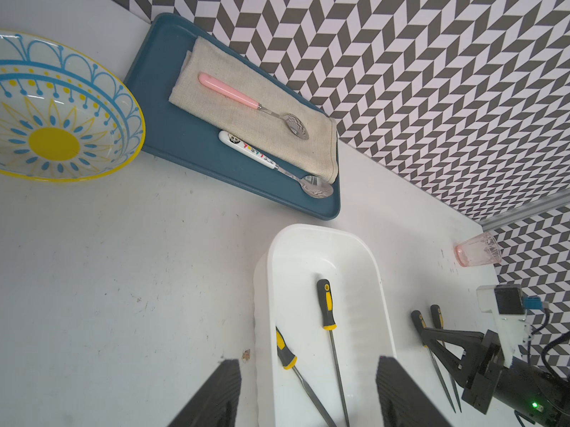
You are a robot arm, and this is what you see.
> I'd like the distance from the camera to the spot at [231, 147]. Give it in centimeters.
34.5
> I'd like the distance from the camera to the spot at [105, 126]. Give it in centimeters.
24.7
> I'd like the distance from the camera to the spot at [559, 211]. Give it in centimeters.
68.4
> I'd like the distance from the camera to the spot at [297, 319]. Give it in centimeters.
30.5
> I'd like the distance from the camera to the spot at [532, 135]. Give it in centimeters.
51.8
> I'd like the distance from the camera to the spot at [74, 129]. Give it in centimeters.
24.0
